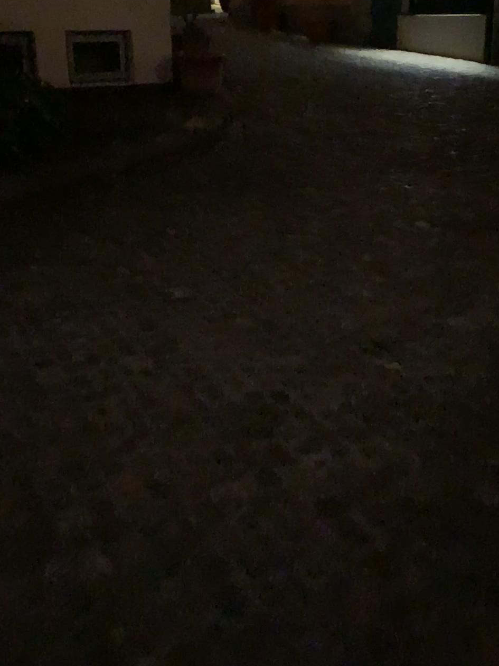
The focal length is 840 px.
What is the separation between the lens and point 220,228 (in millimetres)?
4779

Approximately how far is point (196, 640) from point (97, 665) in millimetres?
210

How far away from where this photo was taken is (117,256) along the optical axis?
169 inches

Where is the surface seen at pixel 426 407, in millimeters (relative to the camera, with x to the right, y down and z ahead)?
(594, 249, 2830)

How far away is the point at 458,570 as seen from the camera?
2.08 meters

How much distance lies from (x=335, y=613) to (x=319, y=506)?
42 centimetres

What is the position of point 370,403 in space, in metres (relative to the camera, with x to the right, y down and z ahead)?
(0.41, 0.24, 2.86)

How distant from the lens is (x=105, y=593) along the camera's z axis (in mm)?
2026

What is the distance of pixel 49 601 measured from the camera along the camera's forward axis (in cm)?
200

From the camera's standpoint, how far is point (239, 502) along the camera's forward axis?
235 cm

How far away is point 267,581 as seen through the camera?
2053mm

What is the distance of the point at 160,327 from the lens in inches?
136

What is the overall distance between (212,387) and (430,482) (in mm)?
884

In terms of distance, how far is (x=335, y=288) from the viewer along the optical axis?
152 inches

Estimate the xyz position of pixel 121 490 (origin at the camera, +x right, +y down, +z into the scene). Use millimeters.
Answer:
(-356, 437, 2408)
